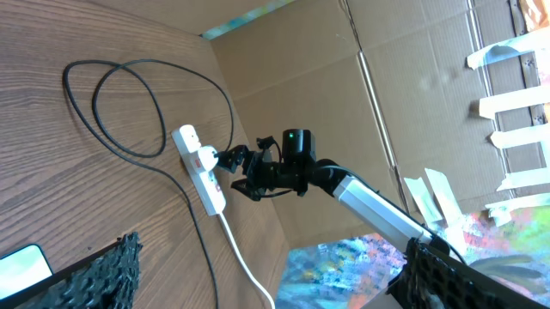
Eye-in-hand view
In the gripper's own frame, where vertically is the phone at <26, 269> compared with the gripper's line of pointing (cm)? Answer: 15.5 down
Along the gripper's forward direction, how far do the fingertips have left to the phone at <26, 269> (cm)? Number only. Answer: 12.8
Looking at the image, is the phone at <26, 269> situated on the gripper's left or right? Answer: left
